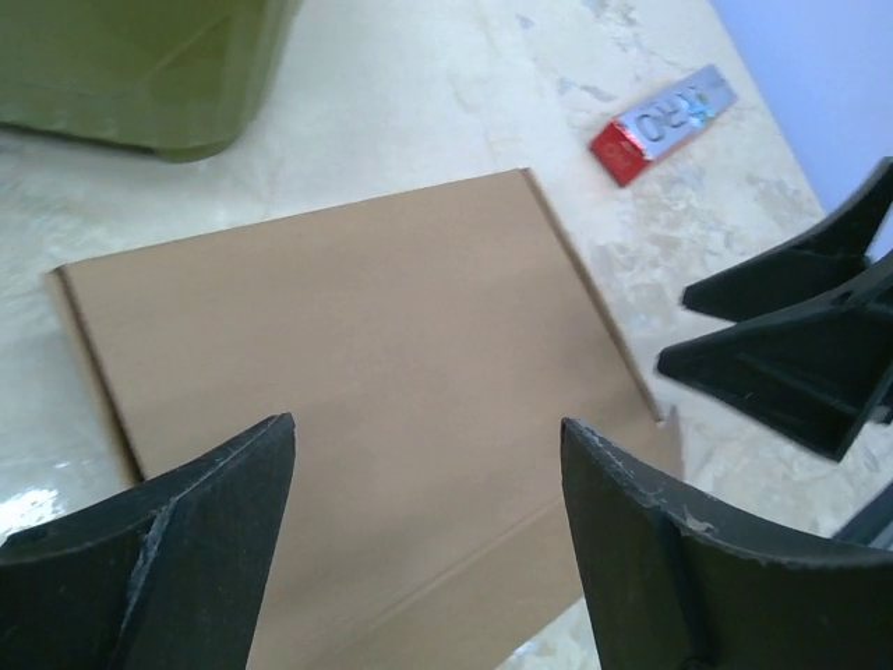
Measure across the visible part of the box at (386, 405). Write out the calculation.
Physical span ≈ 22.5 cm
Edge pixels: (282, 219), (520, 644)
Span in pixels = √((520 − 282)² + (644 − 219)²) = 487 px
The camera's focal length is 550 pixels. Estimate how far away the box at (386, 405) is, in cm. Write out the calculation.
Distance from the camera = focal length × physical span ÷ span in pixels = 550 × 22.5 ÷ 487 = 25.4 cm
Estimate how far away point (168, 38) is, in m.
0.217
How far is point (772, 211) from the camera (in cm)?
57.9
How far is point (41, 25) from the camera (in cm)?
20.4
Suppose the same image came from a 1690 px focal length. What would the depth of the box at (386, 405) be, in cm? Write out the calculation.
Distance from the camera = focal length × physical span ÷ span in pixels = 1690 × 22.5 ÷ 487 = 78.1 cm
